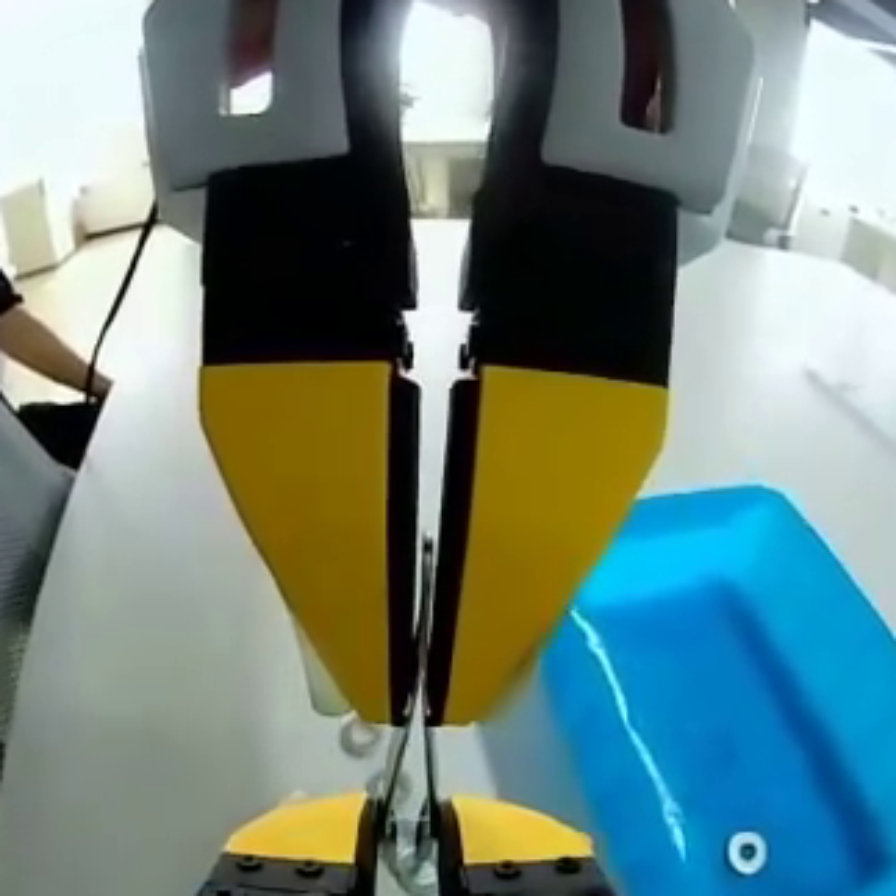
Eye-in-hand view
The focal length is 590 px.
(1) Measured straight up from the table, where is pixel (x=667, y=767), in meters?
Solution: Its height is 0.000 m.
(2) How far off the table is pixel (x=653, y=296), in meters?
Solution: Its height is 0.163 m.
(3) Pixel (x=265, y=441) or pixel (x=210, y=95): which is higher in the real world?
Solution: It's pixel (x=210, y=95).
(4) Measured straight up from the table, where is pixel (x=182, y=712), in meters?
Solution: It's 0.000 m up.
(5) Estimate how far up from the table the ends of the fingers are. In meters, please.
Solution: The drop is 0.052 m.
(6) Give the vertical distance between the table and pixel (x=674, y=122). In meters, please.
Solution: Its height is 0.183 m.
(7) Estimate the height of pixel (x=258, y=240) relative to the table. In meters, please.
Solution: It's 0.167 m up.
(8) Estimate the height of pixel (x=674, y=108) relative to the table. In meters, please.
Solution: Its height is 0.185 m.
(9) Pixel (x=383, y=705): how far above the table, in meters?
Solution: It's 0.116 m up.
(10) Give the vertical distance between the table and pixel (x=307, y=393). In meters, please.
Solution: It's 0.153 m up.
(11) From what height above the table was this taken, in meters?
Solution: It's 0.183 m up.
